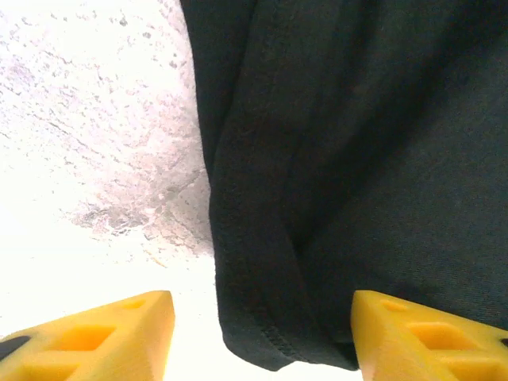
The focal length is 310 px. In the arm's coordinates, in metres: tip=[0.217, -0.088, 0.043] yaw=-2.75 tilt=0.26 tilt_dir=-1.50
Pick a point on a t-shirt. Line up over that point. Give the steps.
T-shirt: pixel (270, 317)
Where the gripper would land: (259, 292)
Offset right in the image ≈ 0.004 m
Offset up in the image ≈ -0.009 m
Image right, in the arm's axes = (cos(yaw), sin(yaw)) = (cos(-2.75), sin(-2.75)) = (-0.924, -0.382)
Image up, in the arm's axes = (-sin(yaw), cos(yaw)) = (0.382, -0.924)
Move = offset right × image right + offset up × image up = 0.004 × (-0.924, -0.382) + (-0.009) × (0.382, -0.924) = (-0.007, 0.007) m
Goal = tip + move = (0.217, -0.088) + (-0.007, 0.007) = (0.210, -0.081) m
Length of the move = √((-0.007)² + 0.007²) = 0.010 m
Lined up before the move (within 0.02 m)? 0.010 < 0.02, so yes
